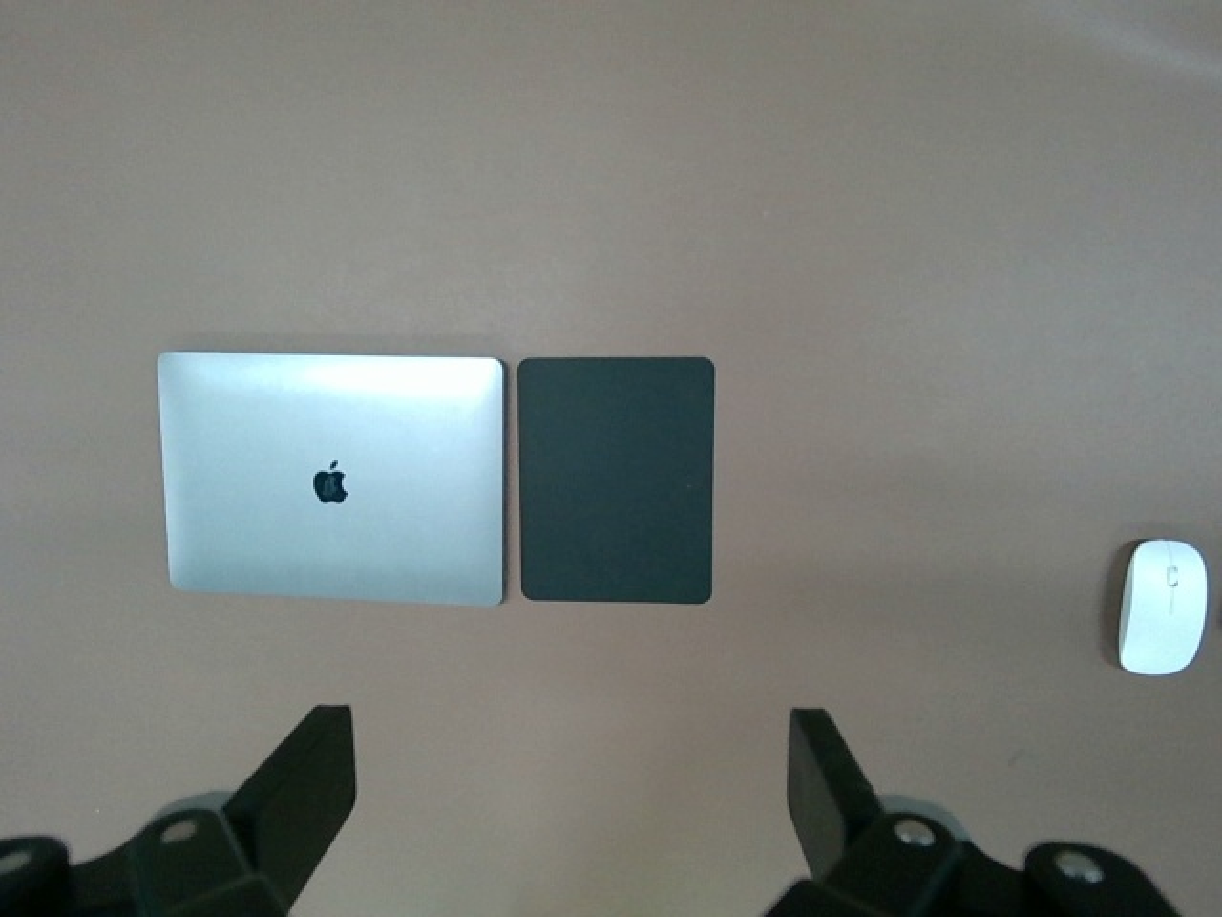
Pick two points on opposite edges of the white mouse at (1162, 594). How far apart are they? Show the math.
Physical size ~ 10.9 cm
Edges: (1162, 541), (1162, 673)
Size in the image = 673 - 541 = 132 px
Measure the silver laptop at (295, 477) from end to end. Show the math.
Physical size ~ 30.4 cm
Edges: (164, 475), (502, 481)
Size in the image = sqrt((502 - 164)**2 + (481 - 475)**2) = 338 px
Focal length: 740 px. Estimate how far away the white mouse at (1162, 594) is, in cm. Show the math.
Depth = focal length * physical size / size in the image = 740 * 10.9 / 132 = 61.1 cm
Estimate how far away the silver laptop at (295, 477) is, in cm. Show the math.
Depth = focal length * physical size / size in the image = 740 * 30.4 / 338 = 66.6 cm
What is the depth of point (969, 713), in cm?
63.0
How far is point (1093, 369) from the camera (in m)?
0.589
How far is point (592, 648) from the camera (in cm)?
64.5
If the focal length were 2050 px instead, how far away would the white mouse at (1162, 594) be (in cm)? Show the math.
Depth = focal length * physical size / size in the image = 2050 * 10.9 / 132 = 169.3 cm
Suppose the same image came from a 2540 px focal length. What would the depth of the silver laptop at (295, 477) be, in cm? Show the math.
Depth = focal length * physical size / size in the image = 2540 * 30.4 / 338 = 228.4 cm
